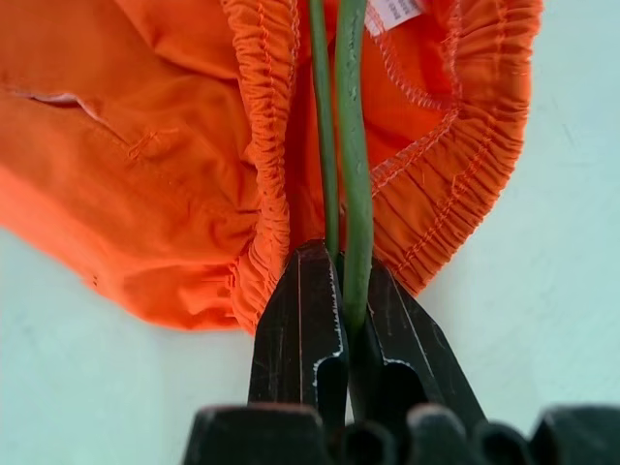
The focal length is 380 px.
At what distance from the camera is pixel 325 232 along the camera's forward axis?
0.302 ft

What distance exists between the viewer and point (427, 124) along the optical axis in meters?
0.10

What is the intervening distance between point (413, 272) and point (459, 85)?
0.159 feet

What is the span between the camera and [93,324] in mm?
121

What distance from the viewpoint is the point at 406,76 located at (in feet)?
0.35

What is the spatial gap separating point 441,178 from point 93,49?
10.7 cm

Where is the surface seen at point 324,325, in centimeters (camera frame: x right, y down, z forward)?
(0.3, 1.6, 6.3)

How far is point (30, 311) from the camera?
0.392 feet

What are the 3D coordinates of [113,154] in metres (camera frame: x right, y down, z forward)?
(-0.053, -0.021, 0.105)

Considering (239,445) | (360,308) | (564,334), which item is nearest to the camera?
(239,445)

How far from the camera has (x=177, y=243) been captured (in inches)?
4.08

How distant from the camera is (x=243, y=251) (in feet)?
0.35

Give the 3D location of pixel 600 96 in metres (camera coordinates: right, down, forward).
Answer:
(0.129, -0.058, 0.164)

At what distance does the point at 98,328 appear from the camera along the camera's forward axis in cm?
12.1

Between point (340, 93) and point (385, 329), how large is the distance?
4.3cm

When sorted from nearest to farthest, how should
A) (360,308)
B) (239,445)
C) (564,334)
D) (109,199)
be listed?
(239,445) < (360,308) < (109,199) < (564,334)

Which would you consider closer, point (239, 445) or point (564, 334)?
point (239, 445)

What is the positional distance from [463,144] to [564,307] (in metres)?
0.09

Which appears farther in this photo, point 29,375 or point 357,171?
point 29,375

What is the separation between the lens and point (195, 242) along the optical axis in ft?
0.34

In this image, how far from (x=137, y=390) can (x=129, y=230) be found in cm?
5.5

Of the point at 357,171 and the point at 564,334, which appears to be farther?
the point at 564,334

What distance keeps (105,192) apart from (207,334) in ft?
0.18
